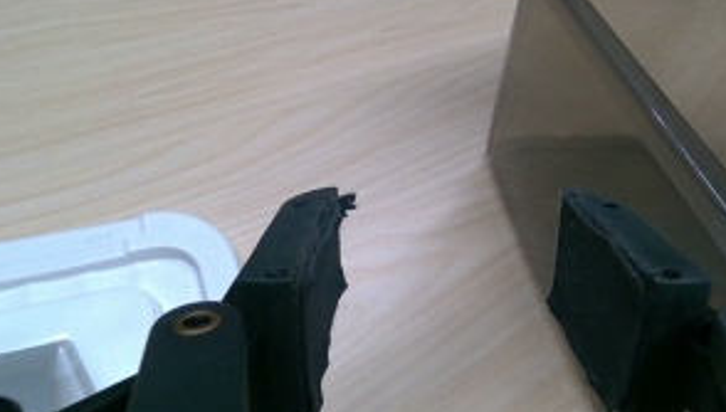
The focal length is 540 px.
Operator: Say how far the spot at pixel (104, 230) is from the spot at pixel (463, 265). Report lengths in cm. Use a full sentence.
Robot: Measured point to point, the spot at pixel (104, 230) and the spot at pixel (463, 265) are 16.9 cm apart.
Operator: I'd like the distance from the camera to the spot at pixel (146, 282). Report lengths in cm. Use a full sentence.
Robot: The spot at pixel (146, 282) sits 24.4 cm from the camera.
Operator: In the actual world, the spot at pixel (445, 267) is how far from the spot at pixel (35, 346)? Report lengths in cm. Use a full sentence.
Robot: As the crow flies, the spot at pixel (445, 267) to the spot at pixel (35, 346) is 17.7 cm.
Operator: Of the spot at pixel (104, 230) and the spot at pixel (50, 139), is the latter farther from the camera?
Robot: Yes
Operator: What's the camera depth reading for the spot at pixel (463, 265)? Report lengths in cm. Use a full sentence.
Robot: The distance between the lens and the spot at pixel (463, 265) is 26.8 cm.
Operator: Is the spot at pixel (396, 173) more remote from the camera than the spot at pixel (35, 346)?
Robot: Yes
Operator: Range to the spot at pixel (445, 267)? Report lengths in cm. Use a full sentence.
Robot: The z-distance from the camera to the spot at pixel (445, 267) is 26.6 cm.
